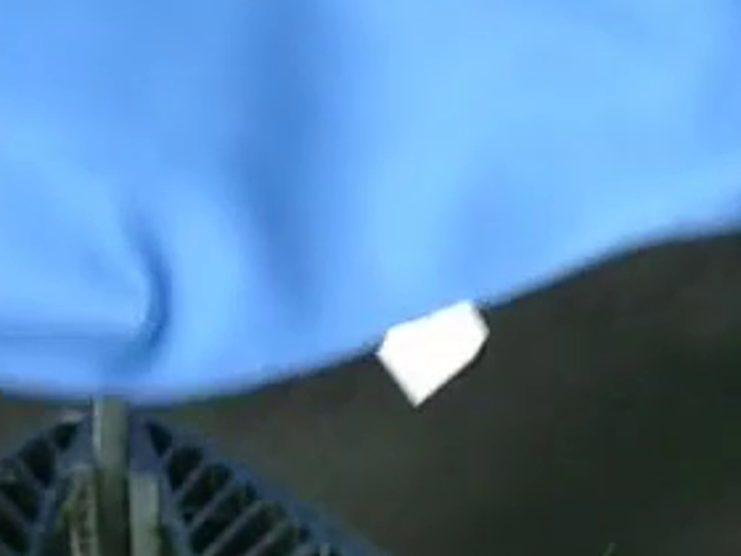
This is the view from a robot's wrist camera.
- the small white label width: 0.4 inches
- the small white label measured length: 0.7 inches
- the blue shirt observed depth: 6.8 inches
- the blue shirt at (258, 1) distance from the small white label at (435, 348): 2.4 inches
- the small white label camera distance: 7.5 inches
